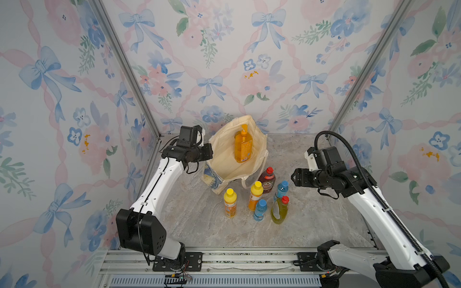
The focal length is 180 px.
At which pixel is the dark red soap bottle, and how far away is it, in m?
(267, 179), 0.855 m
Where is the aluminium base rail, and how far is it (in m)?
(223, 267), 0.748 m
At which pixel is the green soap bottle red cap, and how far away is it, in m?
(279, 211), 0.784 m
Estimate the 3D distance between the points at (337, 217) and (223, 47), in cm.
99.2
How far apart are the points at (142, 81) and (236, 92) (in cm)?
51.4
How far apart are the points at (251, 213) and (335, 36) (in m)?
0.916
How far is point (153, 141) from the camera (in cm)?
123.4
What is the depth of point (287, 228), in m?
0.850
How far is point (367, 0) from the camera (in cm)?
71.6
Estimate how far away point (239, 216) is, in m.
0.885
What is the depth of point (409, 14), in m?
0.709
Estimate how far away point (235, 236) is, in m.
0.825
